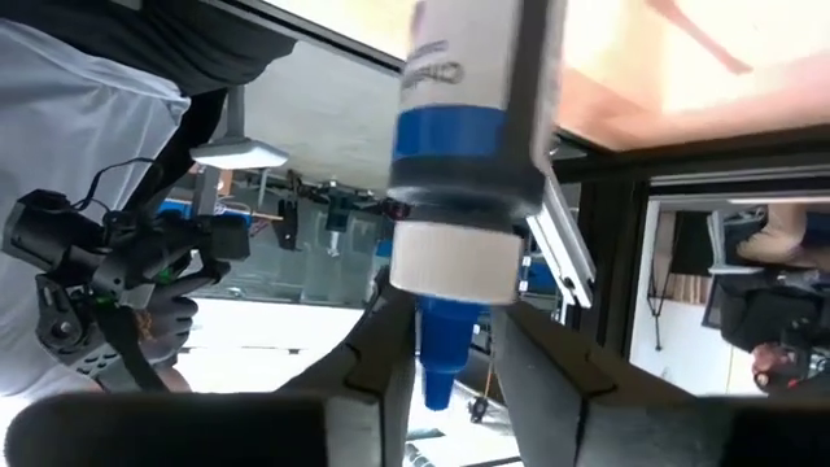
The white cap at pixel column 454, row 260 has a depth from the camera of eight centimetres.
